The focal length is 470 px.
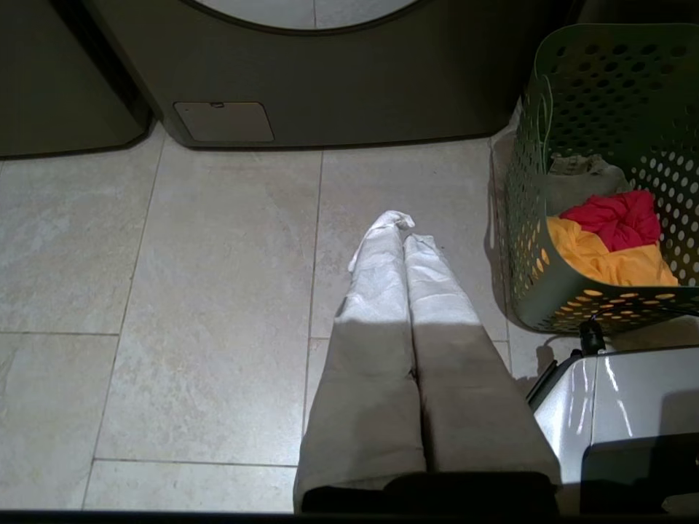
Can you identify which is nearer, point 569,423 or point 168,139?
point 569,423

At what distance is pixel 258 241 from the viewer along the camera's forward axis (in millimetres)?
948

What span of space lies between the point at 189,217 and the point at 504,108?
66.8 centimetres

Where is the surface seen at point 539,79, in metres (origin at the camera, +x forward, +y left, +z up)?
(0.624, -0.251, 0.242)

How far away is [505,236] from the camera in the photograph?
0.916 m

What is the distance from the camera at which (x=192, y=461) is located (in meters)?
0.789

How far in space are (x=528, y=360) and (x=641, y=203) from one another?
0.316 metres

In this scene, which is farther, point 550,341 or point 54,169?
point 54,169

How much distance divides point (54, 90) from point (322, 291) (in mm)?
611

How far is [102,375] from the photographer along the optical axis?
86.4 cm

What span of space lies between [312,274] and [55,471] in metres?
0.556

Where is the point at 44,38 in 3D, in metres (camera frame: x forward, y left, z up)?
(0.767, 0.495, 0.362)

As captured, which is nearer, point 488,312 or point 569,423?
point 569,423

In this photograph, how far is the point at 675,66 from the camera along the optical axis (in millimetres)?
701

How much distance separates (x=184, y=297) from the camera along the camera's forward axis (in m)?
0.912

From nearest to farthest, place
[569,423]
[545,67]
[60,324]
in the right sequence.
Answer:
1. [569,423]
2. [545,67]
3. [60,324]

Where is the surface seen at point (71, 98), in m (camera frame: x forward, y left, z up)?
(0.891, 0.523, 0.307)

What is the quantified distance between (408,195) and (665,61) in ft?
1.556

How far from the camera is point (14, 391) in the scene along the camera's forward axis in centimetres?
86.6

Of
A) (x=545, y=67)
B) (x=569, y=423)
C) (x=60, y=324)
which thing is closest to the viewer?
(x=569, y=423)

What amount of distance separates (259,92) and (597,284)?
636 millimetres

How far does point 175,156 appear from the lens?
3.432ft

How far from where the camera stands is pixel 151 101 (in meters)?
0.917
